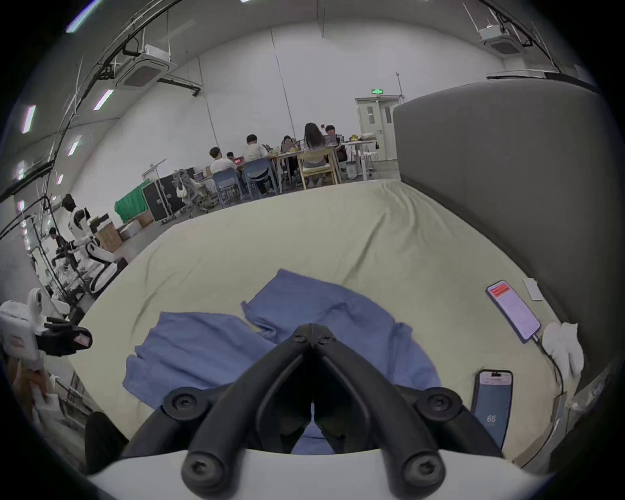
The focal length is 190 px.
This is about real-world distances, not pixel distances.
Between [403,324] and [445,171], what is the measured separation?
68.9 centimetres

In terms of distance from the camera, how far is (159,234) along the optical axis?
3.456m

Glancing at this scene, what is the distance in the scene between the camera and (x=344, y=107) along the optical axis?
4.501 meters

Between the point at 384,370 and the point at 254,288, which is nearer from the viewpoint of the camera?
the point at 384,370

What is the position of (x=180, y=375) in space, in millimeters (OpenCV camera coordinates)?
(-277, 262, 263)

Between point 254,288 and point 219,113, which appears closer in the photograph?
point 254,288

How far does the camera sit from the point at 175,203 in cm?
445.9

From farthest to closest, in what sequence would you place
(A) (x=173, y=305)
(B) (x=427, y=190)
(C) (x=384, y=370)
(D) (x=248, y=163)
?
(D) (x=248, y=163)
(B) (x=427, y=190)
(A) (x=173, y=305)
(C) (x=384, y=370)

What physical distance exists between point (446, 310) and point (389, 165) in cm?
538.6

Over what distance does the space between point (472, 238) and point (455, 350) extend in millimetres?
421

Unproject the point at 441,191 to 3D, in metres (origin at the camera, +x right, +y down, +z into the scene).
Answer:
(0.586, -0.265, 0.682)

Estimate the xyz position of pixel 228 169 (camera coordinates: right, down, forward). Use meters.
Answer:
(-1.541, -1.472, 2.961)

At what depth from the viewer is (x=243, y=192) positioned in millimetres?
3474

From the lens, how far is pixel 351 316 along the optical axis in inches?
13.49

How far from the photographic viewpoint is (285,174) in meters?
4.149

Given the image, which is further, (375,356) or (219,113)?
(219,113)

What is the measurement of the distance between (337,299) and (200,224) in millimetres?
1178

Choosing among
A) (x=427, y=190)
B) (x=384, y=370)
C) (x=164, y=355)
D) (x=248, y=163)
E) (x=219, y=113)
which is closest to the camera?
(x=384, y=370)

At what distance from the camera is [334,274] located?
47.0cm

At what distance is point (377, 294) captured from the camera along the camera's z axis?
0.383 m

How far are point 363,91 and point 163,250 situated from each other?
634.2 cm

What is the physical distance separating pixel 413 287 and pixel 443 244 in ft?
0.719

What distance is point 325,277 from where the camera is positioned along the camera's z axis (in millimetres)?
466
